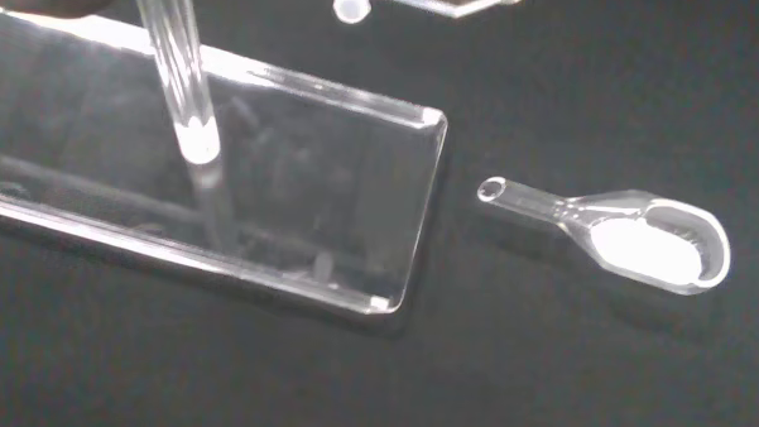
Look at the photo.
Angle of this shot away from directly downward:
24 degrees
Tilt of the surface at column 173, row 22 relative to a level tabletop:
88 degrees
